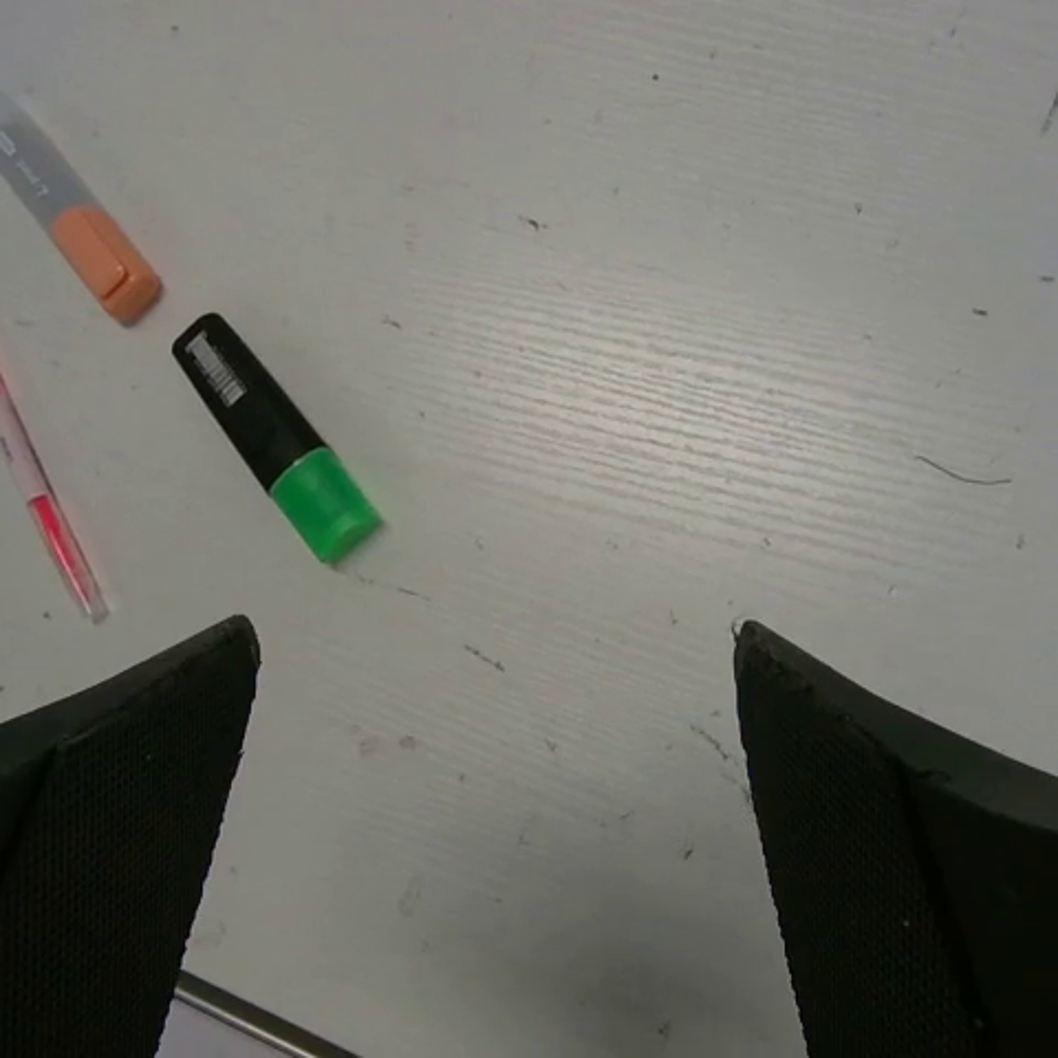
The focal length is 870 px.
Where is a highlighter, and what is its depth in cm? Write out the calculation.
Position in the image: (84, 232)
Endpoints: (40, 223), (85, 187)
Span in the image = sqrt((85 - 40)^2 + (223 - 187)^2) = 58 px
Physical span: about 2.3 cm
Depth = focal length * physical span / span in the image = 870 * 2.3 / 58 = 34.5 cm
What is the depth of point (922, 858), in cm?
7.9
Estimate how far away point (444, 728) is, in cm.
29.4
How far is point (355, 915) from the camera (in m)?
0.296
